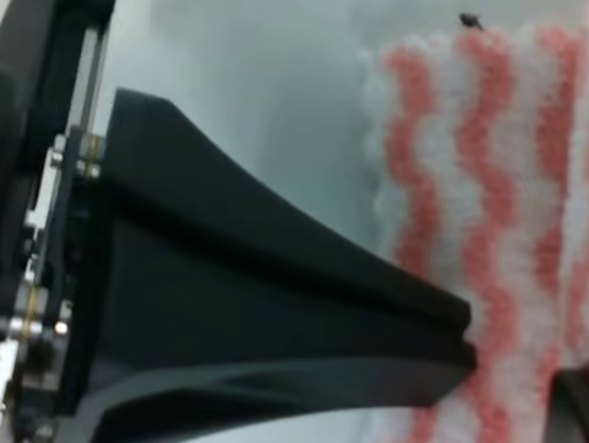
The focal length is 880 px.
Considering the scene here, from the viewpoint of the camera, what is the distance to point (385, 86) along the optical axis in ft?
0.525

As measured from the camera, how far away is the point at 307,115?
170mm

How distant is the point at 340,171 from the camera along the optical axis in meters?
0.168

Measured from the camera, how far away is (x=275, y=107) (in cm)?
17.2

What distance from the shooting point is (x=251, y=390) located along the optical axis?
12.9cm

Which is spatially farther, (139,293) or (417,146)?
(417,146)

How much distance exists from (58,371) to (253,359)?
0.95 inches

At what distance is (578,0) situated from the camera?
6.20 inches

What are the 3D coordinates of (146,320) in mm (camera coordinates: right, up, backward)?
(-18, -12, -106)

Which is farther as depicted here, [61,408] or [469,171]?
[469,171]

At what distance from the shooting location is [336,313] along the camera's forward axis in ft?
0.397

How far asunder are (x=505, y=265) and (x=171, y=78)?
7.8 centimetres

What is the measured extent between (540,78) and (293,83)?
0.154 feet

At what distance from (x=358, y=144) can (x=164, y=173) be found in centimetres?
6.0

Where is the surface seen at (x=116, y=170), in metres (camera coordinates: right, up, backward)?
(-0.022, 0.006, -0.110)

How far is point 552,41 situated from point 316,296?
63mm

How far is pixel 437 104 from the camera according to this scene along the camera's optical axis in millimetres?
155

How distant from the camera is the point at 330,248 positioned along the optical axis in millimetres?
121

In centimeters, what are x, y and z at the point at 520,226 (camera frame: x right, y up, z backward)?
(3.7, -0.1, -14.4)
